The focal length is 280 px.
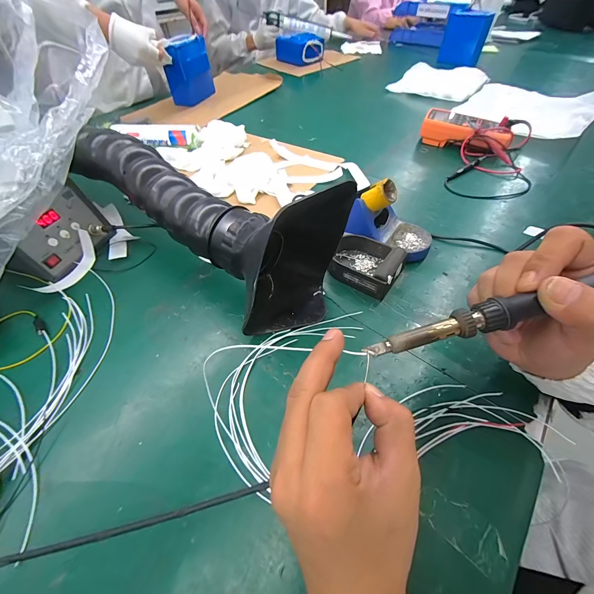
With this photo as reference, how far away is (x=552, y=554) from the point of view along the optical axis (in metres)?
0.310

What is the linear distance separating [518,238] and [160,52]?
0.897 metres

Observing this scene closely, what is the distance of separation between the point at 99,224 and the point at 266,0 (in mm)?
1364

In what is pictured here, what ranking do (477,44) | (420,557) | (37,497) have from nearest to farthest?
(420,557), (37,497), (477,44)

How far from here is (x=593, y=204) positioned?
482 millimetres

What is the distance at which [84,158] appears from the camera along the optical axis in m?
0.408

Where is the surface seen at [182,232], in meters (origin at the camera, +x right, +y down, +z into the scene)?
(-0.140, -0.079, 0.344)

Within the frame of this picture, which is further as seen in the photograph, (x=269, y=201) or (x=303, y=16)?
(x=303, y=16)

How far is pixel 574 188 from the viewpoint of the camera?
0.521 meters

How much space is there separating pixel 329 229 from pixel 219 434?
25.1 cm

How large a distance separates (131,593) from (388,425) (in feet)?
0.747

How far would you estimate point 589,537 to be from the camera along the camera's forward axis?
30.7 centimetres

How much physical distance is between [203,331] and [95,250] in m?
0.241

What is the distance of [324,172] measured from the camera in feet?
1.906

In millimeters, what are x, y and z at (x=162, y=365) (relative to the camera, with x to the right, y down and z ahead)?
(-154, 78, 320)

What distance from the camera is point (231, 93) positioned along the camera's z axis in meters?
0.921

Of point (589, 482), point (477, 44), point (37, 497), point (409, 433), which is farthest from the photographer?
point (477, 44)

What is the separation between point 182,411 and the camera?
11.39 inches

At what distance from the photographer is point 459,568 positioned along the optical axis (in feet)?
0.671

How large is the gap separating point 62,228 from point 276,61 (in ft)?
3.586

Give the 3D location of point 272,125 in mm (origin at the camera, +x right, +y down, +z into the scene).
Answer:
(-63, -451, 735)

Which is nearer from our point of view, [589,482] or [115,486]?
[115,486]

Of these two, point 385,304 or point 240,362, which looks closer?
point 240,362
